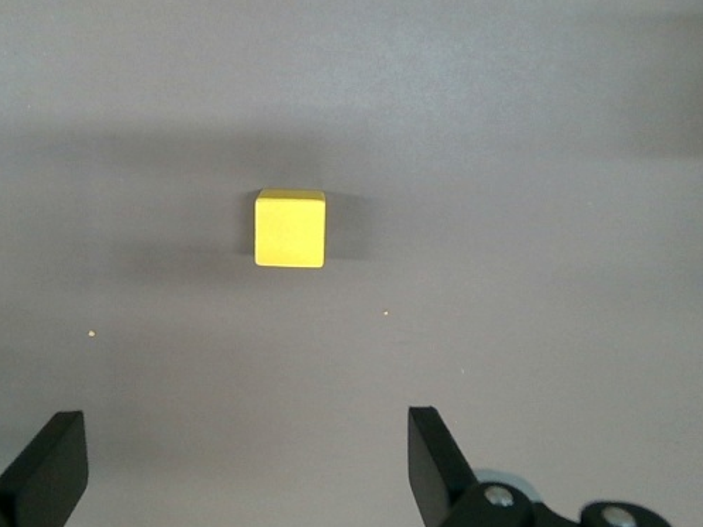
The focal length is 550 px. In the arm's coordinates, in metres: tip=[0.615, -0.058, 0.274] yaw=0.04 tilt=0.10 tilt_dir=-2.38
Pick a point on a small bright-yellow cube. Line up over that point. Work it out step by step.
Small bright-yellow cube: pixel (287, 214)
Spot straight below the gripper: (288, 245)
Offset right in the picture ~ 0.000 m
Offset up in the picture ~ 0.022 m
Picture right, in the arm's axes = (cos(yaw), sin(yaw)) = (cos(0.04), sin(0.04)) = (0.999, 0.040)
Picture up, in the arm's axes = (-sin(yaw), cos(yaw)) = (-0.040, 0.999)
Move = offset right * picture right + offset up * picture up = 0.000 * (0.999, 0.040) + 0.022 * (-0.040, 0.999) = (-0.001, 0.022) m
New position = tip + move = (0.615, -0.058) + (-0.001, 0.022) = (0.614, -0.036) m
Distance to move = sqrt((-0.001)**2 + 0.022**2) = 0.022 m
Already lined up (within 0.02 m)? 0.022 >= 0.02, so no
